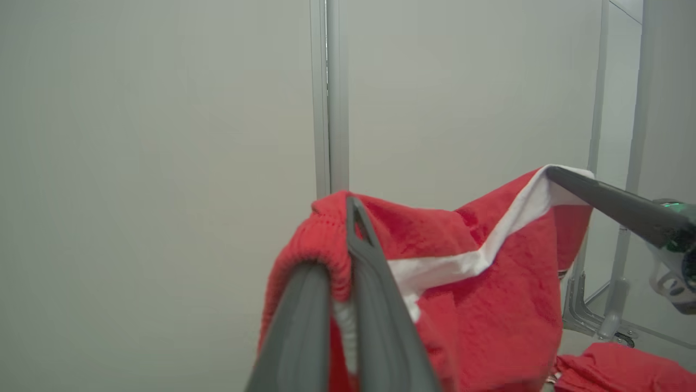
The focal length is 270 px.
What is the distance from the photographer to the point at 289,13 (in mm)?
425

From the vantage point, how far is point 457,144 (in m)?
0.618

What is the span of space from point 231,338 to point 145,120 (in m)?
0.385

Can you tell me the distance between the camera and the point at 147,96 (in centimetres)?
36.6

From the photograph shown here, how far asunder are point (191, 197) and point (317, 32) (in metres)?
0.340

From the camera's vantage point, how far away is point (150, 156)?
14.96 inches

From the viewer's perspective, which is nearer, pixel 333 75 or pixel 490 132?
pixel 333 75

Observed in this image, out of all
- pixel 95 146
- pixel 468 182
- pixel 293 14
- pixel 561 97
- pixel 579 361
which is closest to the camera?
pixel 95 146

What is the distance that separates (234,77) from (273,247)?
0.946 feet

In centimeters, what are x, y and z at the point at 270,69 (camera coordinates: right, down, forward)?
(-12.2, -19.2, 42.8)

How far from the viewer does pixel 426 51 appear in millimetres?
542

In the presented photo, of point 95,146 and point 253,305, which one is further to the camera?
point 253,305

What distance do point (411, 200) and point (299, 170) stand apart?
262 mm

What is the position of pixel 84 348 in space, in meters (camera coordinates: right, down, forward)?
(-0.392, 0.240, 0.378)

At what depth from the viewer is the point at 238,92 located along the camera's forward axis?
41.4 centimetres

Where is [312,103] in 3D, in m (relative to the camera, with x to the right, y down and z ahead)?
(-0.059, -0.149, 0.467)

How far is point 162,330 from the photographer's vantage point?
1.379ft

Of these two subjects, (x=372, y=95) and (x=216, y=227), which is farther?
(x=372, y=95)

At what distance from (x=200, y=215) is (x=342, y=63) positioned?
354 millimetres

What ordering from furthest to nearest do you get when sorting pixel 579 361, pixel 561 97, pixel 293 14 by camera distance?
pixel 561 97, pixel 579 361, pixel 293 14

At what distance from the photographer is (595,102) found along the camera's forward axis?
83.4 cm

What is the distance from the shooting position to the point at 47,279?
0.348 metres

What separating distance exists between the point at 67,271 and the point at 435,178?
2.168 feet
